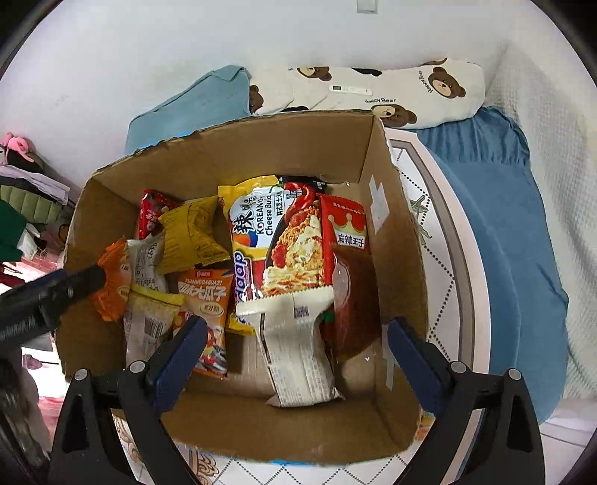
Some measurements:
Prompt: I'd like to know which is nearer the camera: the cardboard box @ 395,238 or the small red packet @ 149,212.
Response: The cardboard box is closer to the camera.

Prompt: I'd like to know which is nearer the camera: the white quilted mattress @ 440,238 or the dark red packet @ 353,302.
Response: The dark red packet is closer to the camera.

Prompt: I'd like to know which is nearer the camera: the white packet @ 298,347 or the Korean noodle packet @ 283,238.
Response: The white packet is closer to the camera.

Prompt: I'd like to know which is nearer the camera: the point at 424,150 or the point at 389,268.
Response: The point at 389,268 is closer to the camera.

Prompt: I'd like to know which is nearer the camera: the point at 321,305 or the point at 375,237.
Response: The point at 321,305 is closer to the camera.

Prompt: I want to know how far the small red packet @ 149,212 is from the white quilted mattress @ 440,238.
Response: Estimated: 34cm.

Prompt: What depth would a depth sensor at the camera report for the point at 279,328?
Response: Estimated at 16cm.

